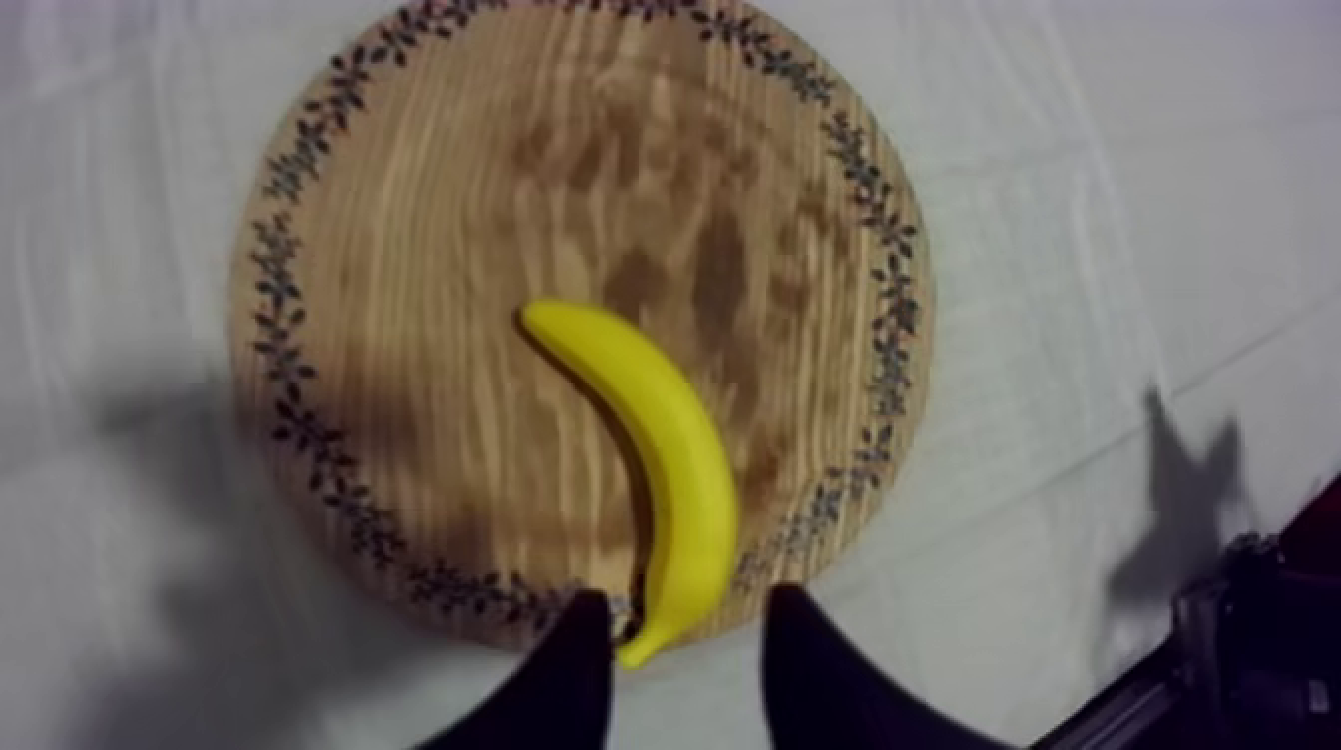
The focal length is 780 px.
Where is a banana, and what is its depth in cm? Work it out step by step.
Pixel: (649, 459)
Endpoints: (601, 309), (692, 627)
Apparent size = √((692 − 601)² + (627 − 309)²) = 331 px
Real size ≈ 14.6 cm
Depth = focal length × real size ÷ apparent size = 780 × 14.6 ÷ 331 = 34.4 cm
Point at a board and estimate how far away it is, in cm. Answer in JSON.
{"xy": [461, 240], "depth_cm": 34.0}
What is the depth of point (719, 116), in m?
0.369
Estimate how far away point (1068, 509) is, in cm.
39.8
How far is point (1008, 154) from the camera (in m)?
0.407
